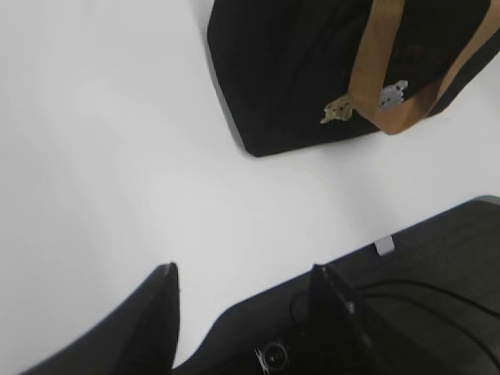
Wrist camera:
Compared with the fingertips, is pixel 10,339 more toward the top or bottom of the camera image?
Bottom.
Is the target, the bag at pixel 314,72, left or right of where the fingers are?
right
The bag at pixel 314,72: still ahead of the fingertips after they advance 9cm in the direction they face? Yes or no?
Yes.
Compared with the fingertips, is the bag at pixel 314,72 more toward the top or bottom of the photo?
Top.
